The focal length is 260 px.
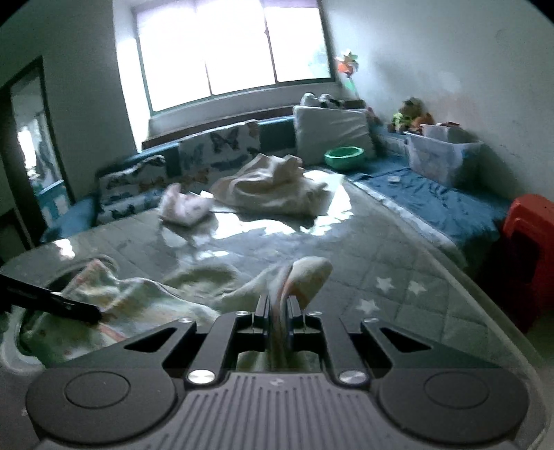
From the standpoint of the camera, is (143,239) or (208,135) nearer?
(143,239)

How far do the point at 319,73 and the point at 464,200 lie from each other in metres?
2.341

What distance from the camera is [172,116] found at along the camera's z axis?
7.506 ft

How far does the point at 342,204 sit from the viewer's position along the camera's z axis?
1.481 feet

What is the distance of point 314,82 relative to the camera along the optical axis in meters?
2.482

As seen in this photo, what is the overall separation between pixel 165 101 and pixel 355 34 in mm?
2089

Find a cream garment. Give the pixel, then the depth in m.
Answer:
[269,186], 0.505 m

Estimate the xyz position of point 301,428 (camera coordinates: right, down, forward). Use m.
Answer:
(0.004, 0.035, 0.038)

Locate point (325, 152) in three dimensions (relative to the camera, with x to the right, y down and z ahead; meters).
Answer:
(0.356, -0.634, 1.793)

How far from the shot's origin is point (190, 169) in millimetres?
1774

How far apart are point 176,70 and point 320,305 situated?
294.7 centimetres

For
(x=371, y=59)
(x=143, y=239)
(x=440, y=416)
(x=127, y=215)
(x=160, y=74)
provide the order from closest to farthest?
(x=440, y=416), (x=143, y=239), (x=127, y=215), (x=371, y=59), (x=160, y=74)

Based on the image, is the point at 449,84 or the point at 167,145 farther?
the point at 167,145

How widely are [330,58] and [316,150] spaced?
158.8cm

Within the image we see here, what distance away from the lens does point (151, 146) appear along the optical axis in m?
2.008

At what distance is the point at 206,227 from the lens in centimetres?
46.0

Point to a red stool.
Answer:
(529, 238)

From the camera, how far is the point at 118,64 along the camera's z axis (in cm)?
144.9

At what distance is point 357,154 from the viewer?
154.7 centimetres
